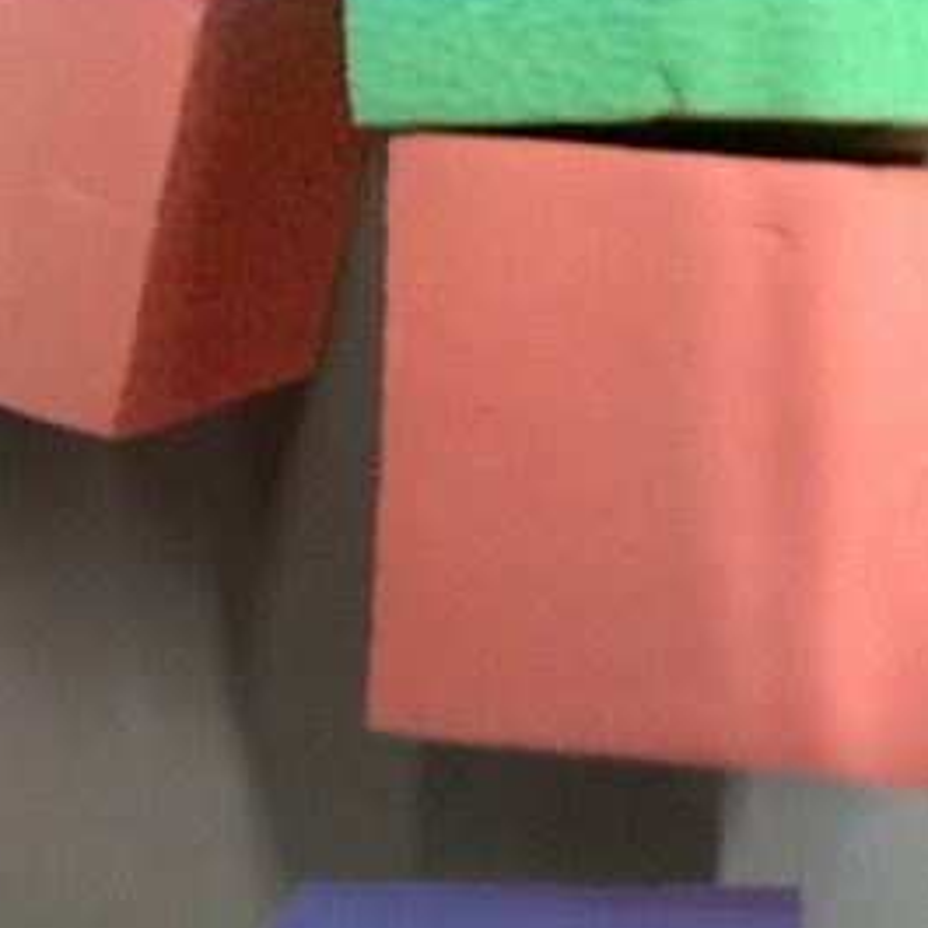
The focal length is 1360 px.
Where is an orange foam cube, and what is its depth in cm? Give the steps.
Location: (709, 397)
Edges: (681, 761), (727, 160)
Apparent size = sqrt((727 - 681)^2 + (761 - 160)^2) = 603 px
Physical size: about 5.7 cm
Depth = focal length * physical size / apparent size = 1360 * 5.7 / 603 = 12.9 cm
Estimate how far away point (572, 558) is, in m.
0.132
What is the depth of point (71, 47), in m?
0.125
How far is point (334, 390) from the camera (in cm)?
19.0
